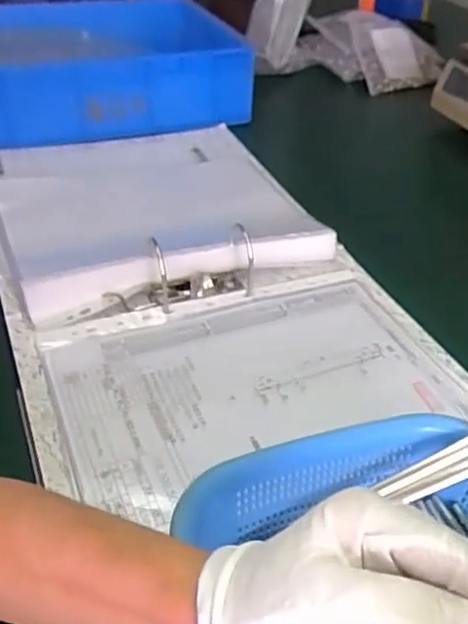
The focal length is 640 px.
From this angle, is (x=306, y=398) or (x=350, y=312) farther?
(x=350, y=312)

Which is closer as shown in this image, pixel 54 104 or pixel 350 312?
pixel 350 312

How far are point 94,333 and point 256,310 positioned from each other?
143 millimetres

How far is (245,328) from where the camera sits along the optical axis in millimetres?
567

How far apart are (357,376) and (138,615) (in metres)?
0.308

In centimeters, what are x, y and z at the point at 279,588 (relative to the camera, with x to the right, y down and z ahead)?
(1.5, 9.5, 21.3)

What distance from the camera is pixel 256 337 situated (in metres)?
0.558

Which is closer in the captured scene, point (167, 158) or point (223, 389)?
point (223, 389)

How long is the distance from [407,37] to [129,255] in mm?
720

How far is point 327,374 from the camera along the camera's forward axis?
52.3 cm

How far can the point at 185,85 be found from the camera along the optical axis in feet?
2.873

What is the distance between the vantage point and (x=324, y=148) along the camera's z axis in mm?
1143

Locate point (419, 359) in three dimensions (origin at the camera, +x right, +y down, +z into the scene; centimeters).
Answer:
(15.9, 4.1, 53.9)

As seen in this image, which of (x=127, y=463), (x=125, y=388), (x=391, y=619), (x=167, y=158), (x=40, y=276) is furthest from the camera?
(x=167, y=158)

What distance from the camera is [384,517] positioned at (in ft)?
0.716

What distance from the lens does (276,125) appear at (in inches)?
45.59

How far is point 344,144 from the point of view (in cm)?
112.8

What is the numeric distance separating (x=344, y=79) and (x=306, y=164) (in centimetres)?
15.6

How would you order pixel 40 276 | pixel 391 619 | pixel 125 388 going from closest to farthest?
1. pixel 391 619
2. pixel 125 388
3. pixel 40 276

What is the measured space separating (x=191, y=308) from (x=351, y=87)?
67.0cm

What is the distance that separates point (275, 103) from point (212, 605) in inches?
40.67

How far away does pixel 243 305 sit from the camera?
585 millimetres

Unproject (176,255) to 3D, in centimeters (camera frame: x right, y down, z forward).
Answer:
(-5.1, -5.0, 58.9)
